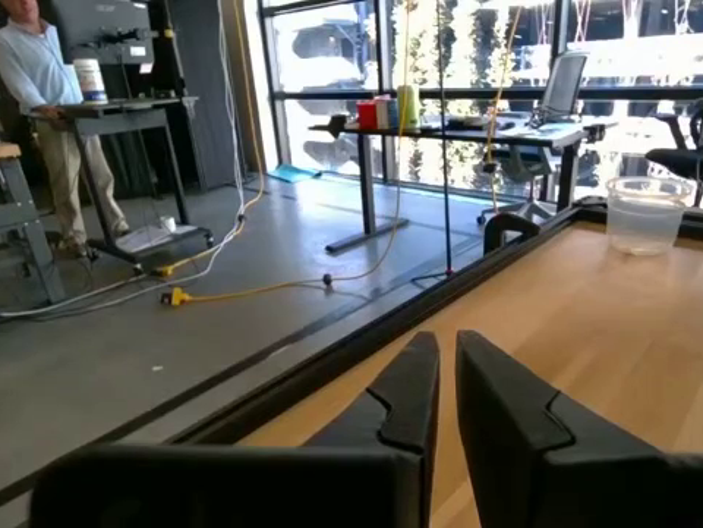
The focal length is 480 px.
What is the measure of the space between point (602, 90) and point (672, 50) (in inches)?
15.47

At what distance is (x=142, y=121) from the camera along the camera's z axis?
285.2 cm

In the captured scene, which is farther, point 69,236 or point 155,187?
point 155,187

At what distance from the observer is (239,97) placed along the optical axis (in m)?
4.424

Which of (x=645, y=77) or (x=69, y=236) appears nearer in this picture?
(x=645, y=77)

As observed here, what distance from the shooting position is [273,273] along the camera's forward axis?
9.026 feet

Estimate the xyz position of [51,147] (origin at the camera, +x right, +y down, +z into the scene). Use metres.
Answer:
(-1.652, -0.644, 2.751)

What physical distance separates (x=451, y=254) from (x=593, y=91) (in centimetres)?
130.8

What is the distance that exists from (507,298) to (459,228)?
8.834 ft

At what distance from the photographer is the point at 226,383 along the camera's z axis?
5.914ft

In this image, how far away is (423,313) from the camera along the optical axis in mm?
500

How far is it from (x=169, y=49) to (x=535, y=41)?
7.307 feet

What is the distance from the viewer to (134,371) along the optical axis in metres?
1.943

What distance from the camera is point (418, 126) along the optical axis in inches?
89.89

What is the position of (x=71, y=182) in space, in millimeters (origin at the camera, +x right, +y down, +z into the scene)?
(-1622, -471, 2878)

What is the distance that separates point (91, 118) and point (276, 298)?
133.2 cm

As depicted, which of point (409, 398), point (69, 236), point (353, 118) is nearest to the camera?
point (409, 398)

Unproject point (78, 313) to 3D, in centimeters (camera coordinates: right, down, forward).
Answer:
(-136.5, 24.7, 247.9)

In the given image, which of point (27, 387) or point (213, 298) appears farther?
point (213, 298)

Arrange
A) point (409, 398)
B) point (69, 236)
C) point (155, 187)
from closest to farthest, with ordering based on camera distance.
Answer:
point (409, 398), point (69, 236), point (155, 187)

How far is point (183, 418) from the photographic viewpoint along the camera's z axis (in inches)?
64.51

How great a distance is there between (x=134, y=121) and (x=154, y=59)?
40.0cm

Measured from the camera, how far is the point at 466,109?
3.337 m
